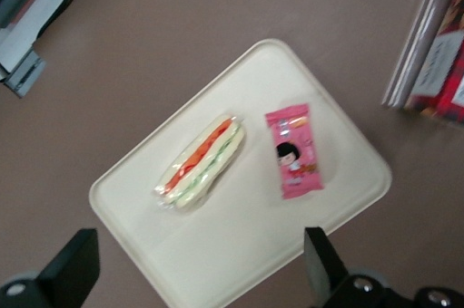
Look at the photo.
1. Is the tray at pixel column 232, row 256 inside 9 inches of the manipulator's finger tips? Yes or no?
No
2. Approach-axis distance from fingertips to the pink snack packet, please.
11.6 inches
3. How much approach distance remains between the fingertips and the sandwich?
13.3 inches
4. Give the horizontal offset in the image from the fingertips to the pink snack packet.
3.8 inches to the right
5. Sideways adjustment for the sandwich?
1.1 inches to the left
